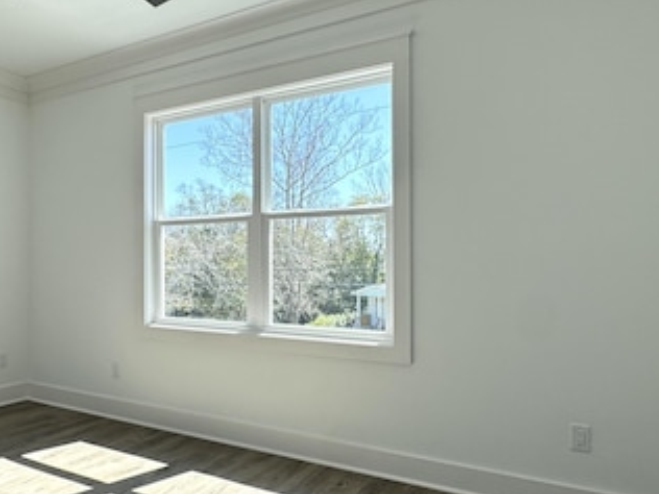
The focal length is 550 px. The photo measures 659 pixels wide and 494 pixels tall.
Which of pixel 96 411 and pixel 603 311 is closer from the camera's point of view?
pixel 603 311

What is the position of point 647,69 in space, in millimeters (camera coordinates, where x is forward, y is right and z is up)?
(2759, 1354, 779)

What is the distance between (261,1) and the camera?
134 inches

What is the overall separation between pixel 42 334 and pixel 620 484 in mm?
4108

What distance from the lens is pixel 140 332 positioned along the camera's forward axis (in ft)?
12.9

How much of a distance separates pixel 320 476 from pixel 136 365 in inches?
65.9

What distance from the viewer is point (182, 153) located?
157 inches

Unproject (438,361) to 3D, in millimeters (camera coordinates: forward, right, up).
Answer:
(3071, 542, -617)

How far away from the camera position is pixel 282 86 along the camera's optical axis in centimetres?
352

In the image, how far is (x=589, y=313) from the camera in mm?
2817

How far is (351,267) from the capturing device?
3.39 metres

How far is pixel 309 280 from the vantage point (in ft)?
11.5

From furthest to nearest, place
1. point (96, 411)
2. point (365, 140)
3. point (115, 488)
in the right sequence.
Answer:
point (96, 411), point (365, 140), point (115, 488)

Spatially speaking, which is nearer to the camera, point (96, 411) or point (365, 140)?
point (365, 140)

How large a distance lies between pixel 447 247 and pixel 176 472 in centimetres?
196

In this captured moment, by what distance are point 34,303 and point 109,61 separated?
2.17 m

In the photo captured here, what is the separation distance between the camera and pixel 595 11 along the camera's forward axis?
2.85 m

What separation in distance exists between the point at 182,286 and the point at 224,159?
0.99 m

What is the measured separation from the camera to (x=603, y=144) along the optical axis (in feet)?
9.23

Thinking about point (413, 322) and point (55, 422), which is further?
point (55, 422)

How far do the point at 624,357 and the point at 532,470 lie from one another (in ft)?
2.26

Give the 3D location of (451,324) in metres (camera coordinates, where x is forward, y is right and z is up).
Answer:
(3.06, 0.60, -0.41)

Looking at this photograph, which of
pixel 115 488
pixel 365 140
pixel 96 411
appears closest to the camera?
pixel 115 488
